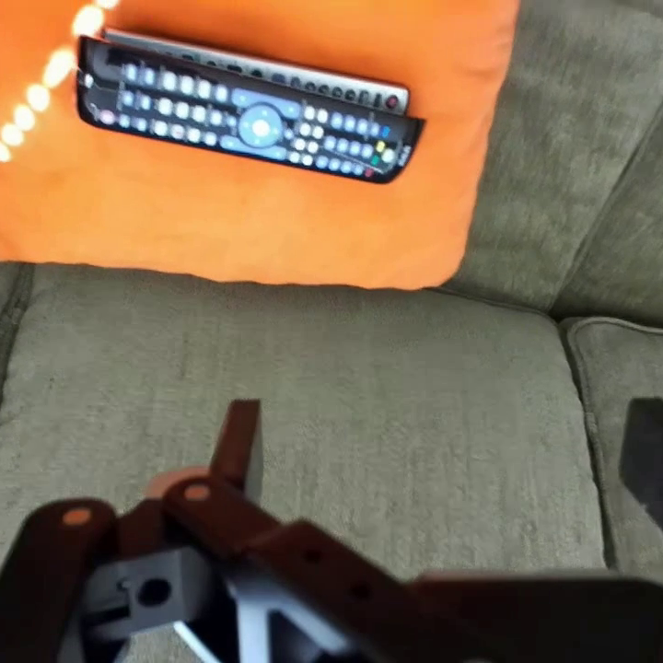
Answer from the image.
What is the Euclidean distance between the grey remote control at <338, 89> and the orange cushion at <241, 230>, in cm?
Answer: Around 12.0 cm, point to point.
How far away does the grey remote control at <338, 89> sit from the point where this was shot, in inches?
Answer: 16.4 in from the camera.
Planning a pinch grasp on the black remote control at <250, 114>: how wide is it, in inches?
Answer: Somewhere near 1.8 in.
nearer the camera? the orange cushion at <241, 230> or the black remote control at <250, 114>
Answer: The black remote control, by the look of it.
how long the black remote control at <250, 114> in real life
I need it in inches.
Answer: It's about 8.0 in long.
